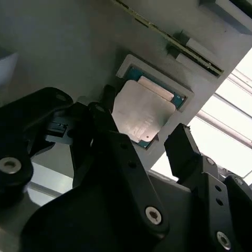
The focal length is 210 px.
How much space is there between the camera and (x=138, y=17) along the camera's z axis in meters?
0.121

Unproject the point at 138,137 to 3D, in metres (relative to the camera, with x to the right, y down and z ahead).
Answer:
(0.010, 0.009, 0.166)

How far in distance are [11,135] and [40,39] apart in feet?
0.322

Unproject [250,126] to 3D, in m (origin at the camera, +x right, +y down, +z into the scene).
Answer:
(0.113, 0.000, 0.185)

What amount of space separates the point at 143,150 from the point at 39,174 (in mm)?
114

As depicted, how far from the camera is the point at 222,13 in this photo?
0.123m

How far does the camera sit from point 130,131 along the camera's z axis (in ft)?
0.535

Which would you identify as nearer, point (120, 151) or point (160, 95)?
point (120, 151)

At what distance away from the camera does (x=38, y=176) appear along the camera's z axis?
215 mm

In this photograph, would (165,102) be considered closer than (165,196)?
No

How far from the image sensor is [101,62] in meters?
0.151

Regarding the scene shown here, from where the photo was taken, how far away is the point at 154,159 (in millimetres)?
196

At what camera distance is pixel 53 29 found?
5.54 inches

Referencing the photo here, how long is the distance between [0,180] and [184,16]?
13.8cm

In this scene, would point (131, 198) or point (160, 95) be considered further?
point (160, 95)

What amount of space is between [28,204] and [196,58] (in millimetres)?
116

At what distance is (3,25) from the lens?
14.0 cm
